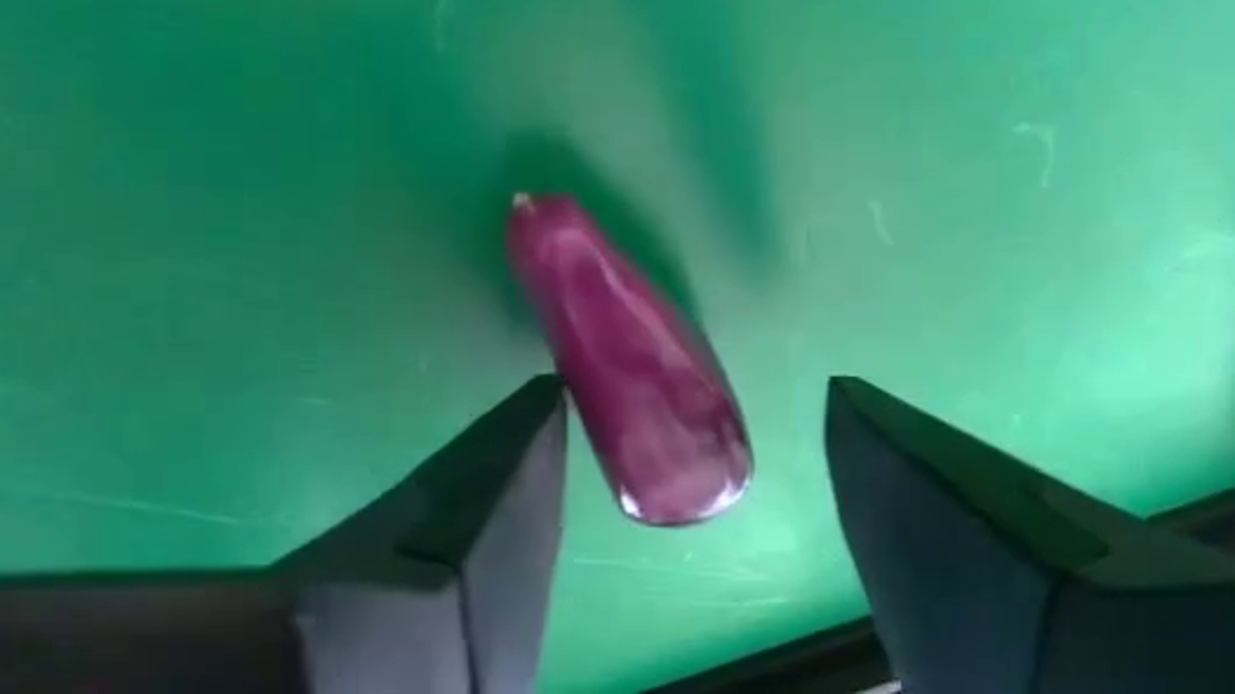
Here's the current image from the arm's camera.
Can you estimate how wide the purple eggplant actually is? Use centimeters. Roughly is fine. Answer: Around 2 centimeters
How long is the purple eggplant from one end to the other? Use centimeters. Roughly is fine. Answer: Around 5 centimeters
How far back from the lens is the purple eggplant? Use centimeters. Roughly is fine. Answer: Around 9 centimeters
